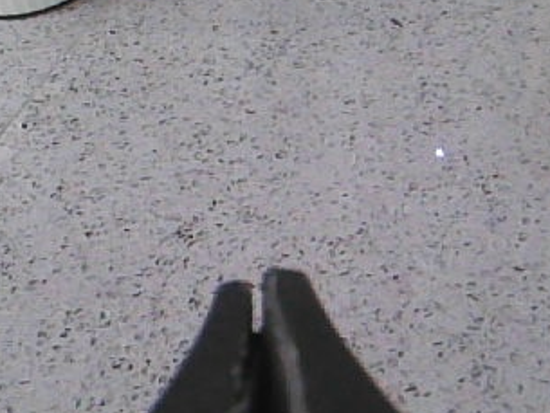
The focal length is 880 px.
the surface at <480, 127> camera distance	304 millimetres
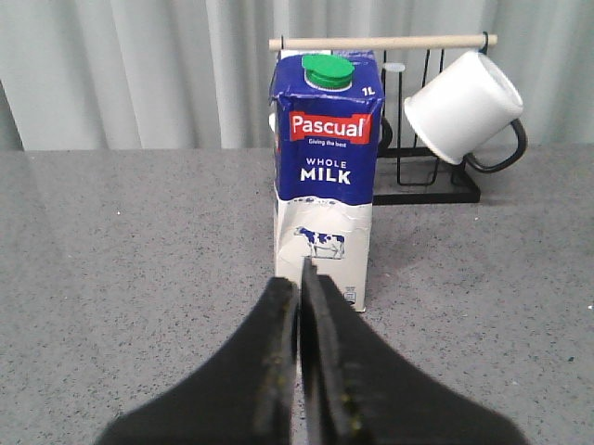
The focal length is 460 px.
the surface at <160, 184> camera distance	595 millimetres
